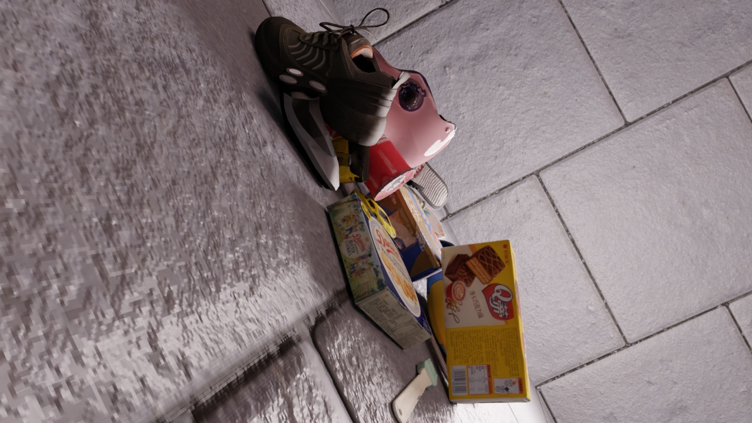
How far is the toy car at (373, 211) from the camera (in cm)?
76.0
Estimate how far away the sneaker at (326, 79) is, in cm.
68.7
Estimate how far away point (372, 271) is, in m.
0.62
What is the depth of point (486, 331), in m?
0.77
